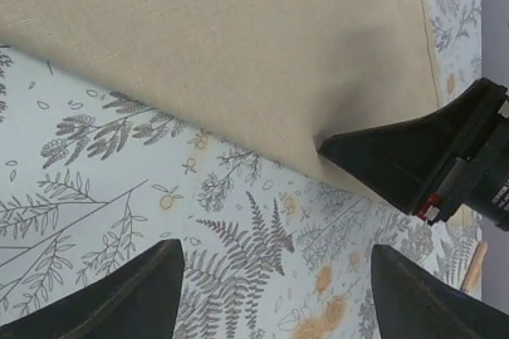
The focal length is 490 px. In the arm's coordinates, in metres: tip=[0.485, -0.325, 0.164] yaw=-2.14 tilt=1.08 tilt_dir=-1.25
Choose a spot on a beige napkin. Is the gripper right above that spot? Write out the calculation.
Beige napkin: pixel (257, 11)
Spot straight below the gripper: (63, 207)
Gap right in the image ~ 0.124 m
Gap up in the image ~ 0.113 m
Image right, in the arm's axes = (cos(yaw), sin(yaw)) = (cos(-2.14), sin(-2.14)) = (-0.539, -0.842)
Image up, in the arm's axes = (-sin(yaw), cos(yaw)) = (0.842, -0.539)
Move = gap right * image right + gap up * image up = 0.124 * (-0.539, -0.842) + 0.113 * (0.842, -0.539) = (0.028, -0.165) m
Target = tip + move = (0.485, -0.325) + (0.028, -0.165) = (0.513, -0.490) m
Distance to move = sqrt(0.028**2 + (-0.165)**2) = 0.167 m
Lined up (within 0.02 m)? 0.167 >= 0.02, so no
